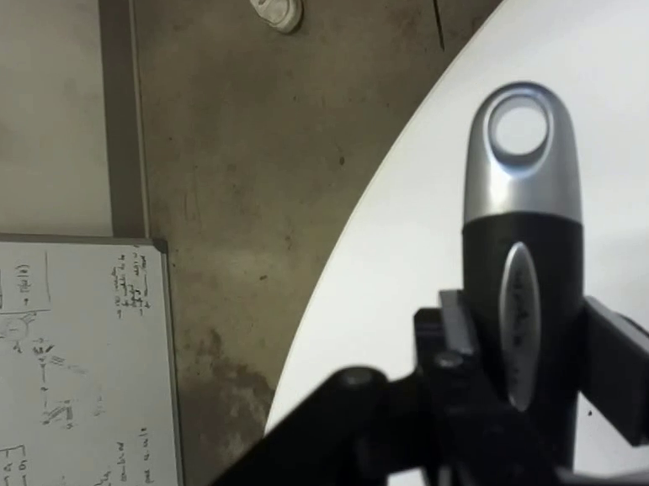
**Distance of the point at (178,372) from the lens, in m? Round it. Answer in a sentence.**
In this image, the depth of the point at (178,372) is roughly 1.82 meters.

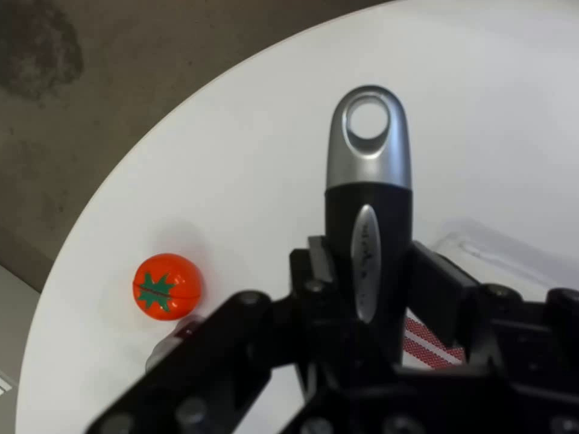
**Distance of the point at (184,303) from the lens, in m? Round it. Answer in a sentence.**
In this image, the depth of the point at (184,303) is roughly 0.38 meters.

